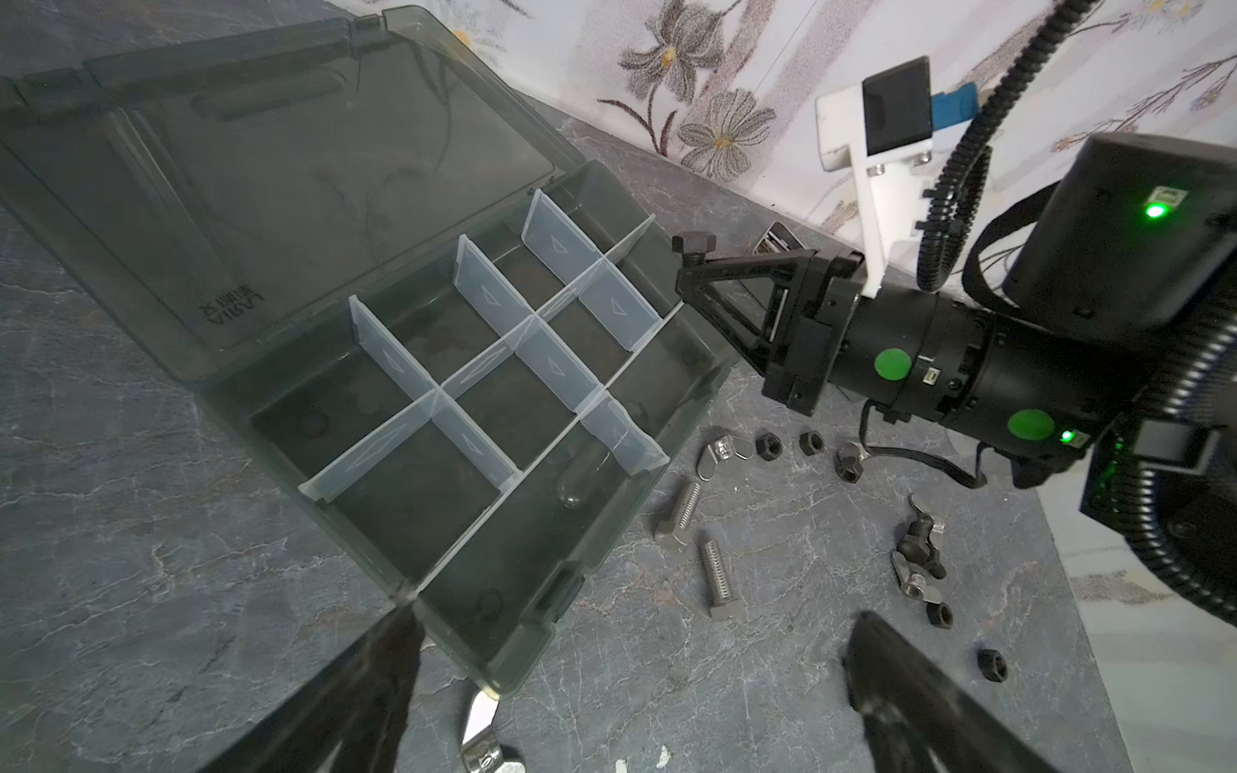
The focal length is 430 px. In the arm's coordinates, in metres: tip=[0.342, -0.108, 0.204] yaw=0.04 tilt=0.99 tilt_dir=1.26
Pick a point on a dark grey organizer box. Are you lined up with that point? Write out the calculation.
Dark grey organizer box: at (363, 250)
Going straight down, the gripper lands at: (473, 610)
Gap right in the picture: about -0.102 m
Gap up in the picture: about 0.205 m
Picture right, in the arm's axes = (cos(yaw), sin(yaw)) = (cos(0.04), sin(0.04)) = (0.999, 0.040)
Picture up, in the arm's axes = (-sin(yaw), cos(yaw)) = (-0.040, 0.999)
Move = gap right * picture right + gap up * picture up = -0.102 * (0.999, 0.040) + 0.205 * (-0.040, 0.999) = (-0.110, 0.201) m
New position = tip + move = (0.342, -0.108) + (-0.110, 0.201) = (0.232, 0.093) m
Distance to move = sqrt((-0.110)^2 + 0.201^2) = 0.229 m
Lined up (within 0.02 m)? 0.229 >= 0.02, so no
